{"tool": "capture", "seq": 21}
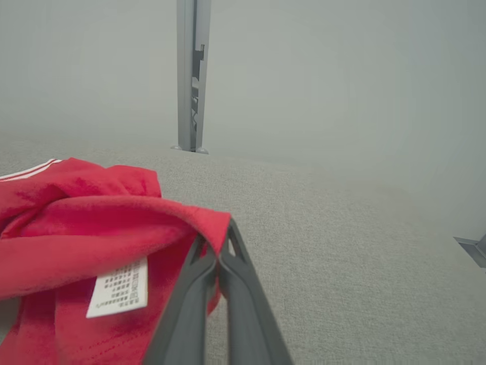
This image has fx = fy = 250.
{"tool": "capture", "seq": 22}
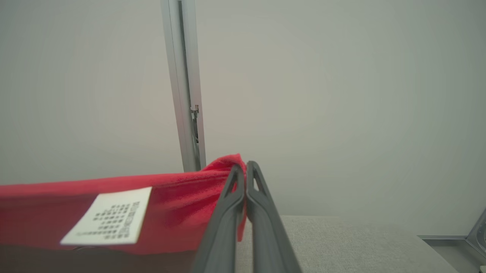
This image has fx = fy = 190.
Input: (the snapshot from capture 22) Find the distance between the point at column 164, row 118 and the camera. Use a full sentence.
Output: Measured from the camera, the point at column 164, row 118 is 509 mm away.
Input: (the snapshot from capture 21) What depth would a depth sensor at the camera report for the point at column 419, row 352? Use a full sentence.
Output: As far as I can tell, the point at column 419, row 352 is 198 mm from the camera.
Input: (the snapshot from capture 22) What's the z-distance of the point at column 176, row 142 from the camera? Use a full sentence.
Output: The camera is separated from the point at column 176, row 142 by 535 mm.
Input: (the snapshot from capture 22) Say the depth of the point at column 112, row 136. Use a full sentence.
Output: The estimated depth of the point at column 112, row 136 from the camera is 530 mm.
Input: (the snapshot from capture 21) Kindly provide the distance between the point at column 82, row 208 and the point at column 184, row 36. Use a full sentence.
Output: distance from the point at column 82, row 208 to the point at column 184, row 36 is roughly 554 mm
